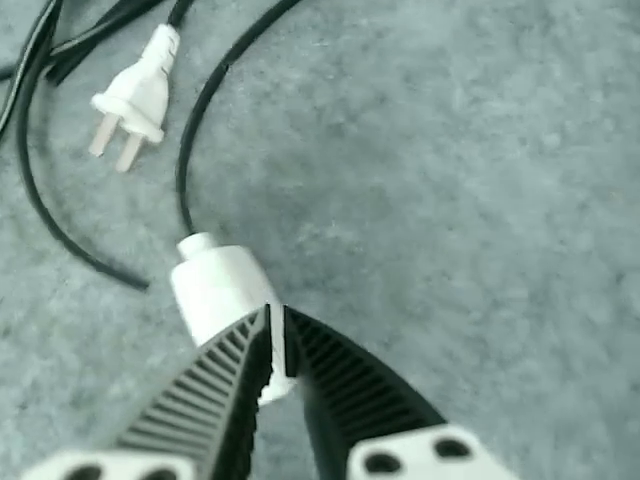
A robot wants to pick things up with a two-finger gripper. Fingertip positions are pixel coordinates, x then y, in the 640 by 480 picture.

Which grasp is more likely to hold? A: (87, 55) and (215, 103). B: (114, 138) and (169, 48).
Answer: A

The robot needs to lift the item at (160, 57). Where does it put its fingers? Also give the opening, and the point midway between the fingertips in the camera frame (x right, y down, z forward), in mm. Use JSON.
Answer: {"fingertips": [[93, 72], [191, 113]], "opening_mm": 38, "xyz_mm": [-64, -53, 164]}

